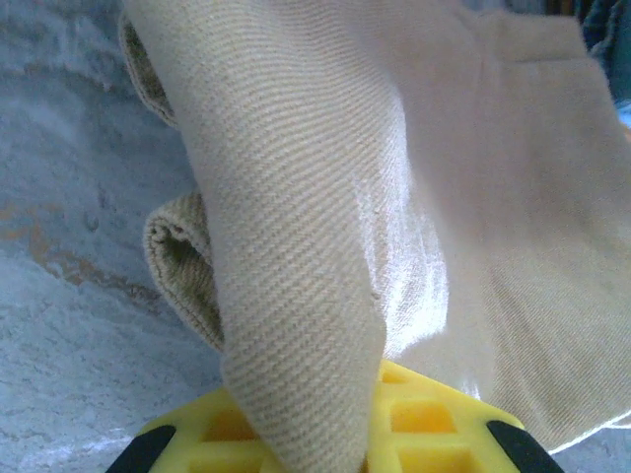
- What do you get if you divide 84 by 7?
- It's 12.
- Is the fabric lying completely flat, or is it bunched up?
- It is bunched up and folded near the gripper.
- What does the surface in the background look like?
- It is a mottled grey-blue surface with some brownish marks.
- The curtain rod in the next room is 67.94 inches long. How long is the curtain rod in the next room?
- The curtain rod is 67.94 inches long.
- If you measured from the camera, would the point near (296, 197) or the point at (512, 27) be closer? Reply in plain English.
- The point near (296, 197) is nearer.
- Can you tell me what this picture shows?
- A close-up of beige woven fabric bunched up at a yellow gripper, above a mottled grey-blue surface.
